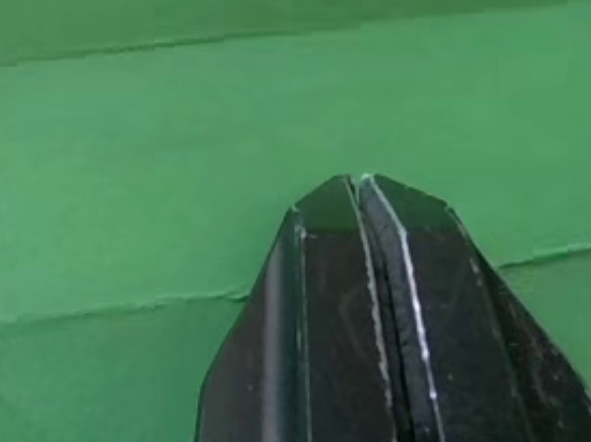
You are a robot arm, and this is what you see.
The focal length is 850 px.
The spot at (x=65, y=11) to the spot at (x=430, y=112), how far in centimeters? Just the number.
5.3
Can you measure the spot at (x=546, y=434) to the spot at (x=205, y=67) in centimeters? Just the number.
7.0
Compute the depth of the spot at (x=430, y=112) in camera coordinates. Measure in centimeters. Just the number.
10.9
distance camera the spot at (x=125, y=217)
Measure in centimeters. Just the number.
10.3
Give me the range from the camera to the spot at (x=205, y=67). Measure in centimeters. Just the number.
11.3
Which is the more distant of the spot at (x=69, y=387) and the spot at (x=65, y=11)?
spot at (x=65, y=11)
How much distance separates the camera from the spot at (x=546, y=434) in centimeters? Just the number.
6.3
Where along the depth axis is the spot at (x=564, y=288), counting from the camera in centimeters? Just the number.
9.6
